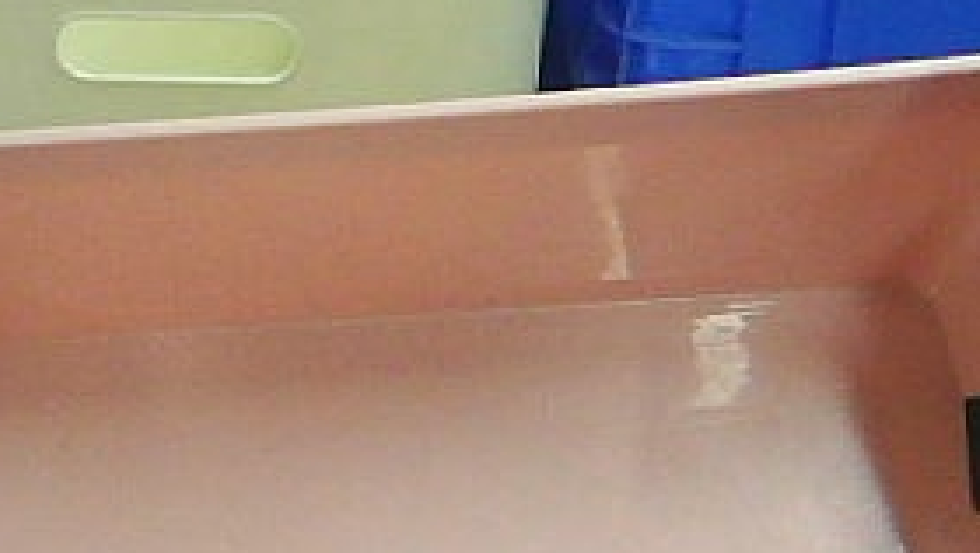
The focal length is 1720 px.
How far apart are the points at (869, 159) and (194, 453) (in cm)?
19.1
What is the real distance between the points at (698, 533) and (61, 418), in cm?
17.1
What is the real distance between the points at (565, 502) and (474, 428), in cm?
3.1
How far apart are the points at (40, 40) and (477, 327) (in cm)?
17.6
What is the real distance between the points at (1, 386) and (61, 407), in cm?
1.8
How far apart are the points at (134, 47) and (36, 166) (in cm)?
53.7
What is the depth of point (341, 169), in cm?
41.4
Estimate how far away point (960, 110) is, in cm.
41.4
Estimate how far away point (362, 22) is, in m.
0.55
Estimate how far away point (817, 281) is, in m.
0.47
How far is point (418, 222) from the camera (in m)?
0.44
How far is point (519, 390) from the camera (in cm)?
46.4
